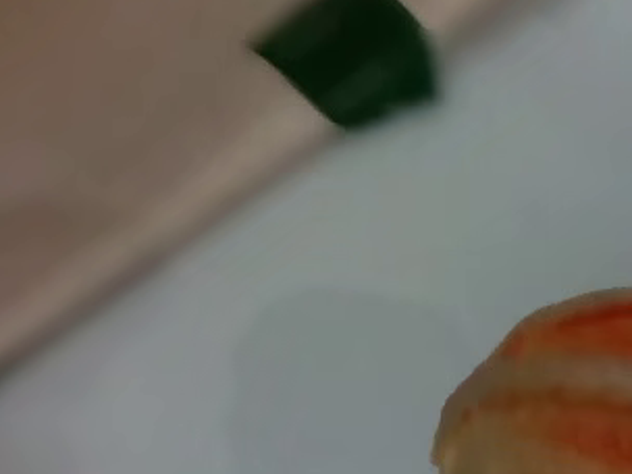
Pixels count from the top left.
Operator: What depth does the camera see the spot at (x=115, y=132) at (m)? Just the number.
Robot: 0.339
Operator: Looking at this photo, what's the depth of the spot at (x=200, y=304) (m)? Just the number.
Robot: 0.317
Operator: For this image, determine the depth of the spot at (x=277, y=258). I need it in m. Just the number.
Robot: 0.323
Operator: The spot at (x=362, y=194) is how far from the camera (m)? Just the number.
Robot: 0.332
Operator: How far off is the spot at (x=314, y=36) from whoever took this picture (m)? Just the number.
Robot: 0.354
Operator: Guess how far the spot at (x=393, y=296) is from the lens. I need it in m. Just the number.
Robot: 0.317
